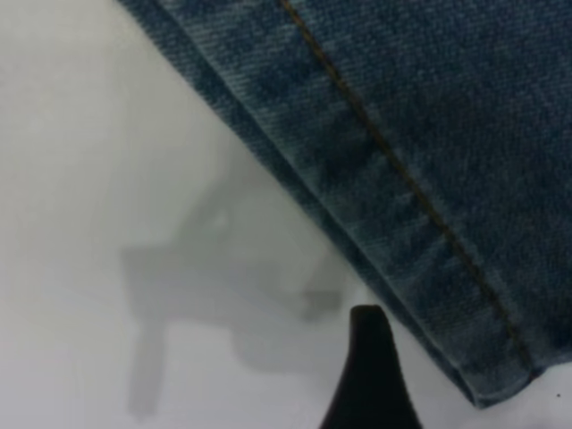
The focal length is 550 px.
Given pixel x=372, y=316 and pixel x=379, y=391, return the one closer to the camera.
pixel x=379, y=391

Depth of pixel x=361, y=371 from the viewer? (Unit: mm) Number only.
96

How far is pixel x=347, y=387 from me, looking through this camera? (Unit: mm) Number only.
92

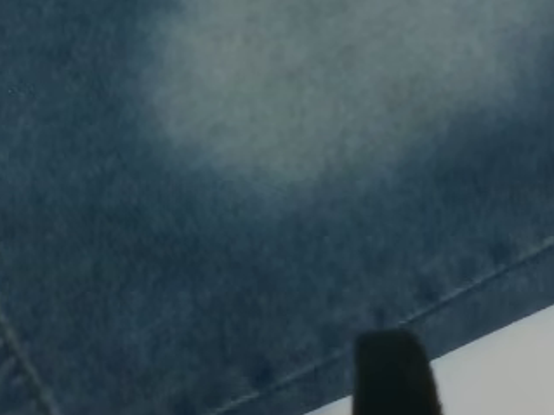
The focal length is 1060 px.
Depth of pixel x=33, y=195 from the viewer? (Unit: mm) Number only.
279

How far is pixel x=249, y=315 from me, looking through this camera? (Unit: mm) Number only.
298

